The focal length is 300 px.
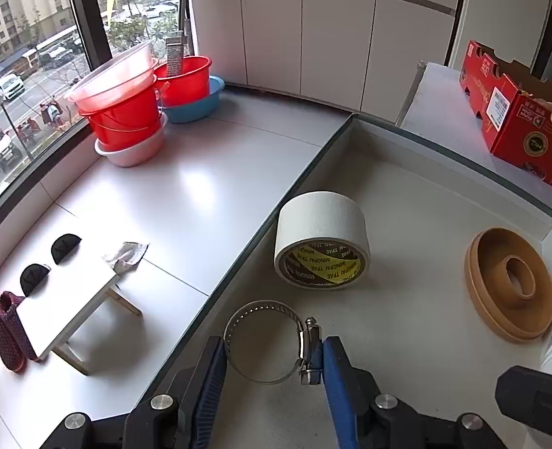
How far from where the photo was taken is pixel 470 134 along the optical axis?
11.55 inches

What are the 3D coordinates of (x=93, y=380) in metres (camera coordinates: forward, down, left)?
(0.588, 0.384, 0.478)

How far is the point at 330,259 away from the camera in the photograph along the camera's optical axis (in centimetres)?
15.5

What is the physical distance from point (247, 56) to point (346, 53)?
0.48m

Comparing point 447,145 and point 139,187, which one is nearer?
point 447,145

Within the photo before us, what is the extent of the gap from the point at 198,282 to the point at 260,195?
1.176ft

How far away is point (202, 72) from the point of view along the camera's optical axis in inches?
45.98

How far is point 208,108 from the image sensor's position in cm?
130.0

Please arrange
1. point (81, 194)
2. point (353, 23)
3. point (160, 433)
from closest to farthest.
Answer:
point (160, 433), point (353, 23), point (81, 194)

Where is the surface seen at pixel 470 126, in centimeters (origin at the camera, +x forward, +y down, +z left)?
(30.8, -13.5, -24.4)

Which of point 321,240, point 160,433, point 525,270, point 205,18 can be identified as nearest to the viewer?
point 160,433

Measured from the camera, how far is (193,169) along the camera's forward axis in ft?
3.54

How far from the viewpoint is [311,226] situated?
0.441ft

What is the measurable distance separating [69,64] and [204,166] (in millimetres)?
932

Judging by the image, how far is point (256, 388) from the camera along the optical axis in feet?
0.42

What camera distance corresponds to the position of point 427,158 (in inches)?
8.56

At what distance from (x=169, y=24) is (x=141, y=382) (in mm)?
1576

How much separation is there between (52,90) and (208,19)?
0.80 m

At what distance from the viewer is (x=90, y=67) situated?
100.9cm

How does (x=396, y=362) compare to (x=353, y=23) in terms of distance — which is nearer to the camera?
(x=396, y=362)

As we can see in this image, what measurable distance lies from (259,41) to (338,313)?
1.35 meters

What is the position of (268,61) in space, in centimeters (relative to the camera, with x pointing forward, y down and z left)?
(123.3, -75.6, 3.2)
